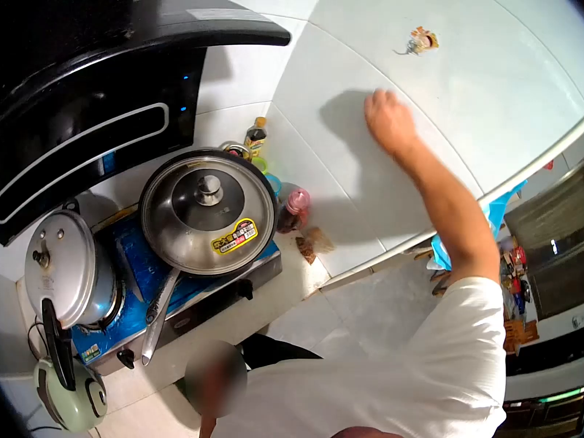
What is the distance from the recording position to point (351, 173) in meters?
0.540

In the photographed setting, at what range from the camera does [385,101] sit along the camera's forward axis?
32.6 centimetres

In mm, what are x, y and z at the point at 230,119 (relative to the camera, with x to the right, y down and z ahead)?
(-197, -314, 642)

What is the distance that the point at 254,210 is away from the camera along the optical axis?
1.719 feet

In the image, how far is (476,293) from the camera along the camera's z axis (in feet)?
0.642

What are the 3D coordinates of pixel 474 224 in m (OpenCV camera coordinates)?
(0.259, 0.005, 0.243)

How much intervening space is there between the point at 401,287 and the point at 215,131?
5.909 feet

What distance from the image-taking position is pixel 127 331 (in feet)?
1.296

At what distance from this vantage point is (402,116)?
0.321m

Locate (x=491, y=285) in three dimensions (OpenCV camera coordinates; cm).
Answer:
(25.8, 8.5, 19.5)

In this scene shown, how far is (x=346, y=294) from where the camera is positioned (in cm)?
156.3

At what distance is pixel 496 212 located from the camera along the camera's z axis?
30.9cm

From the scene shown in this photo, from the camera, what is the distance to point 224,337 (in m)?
0.578
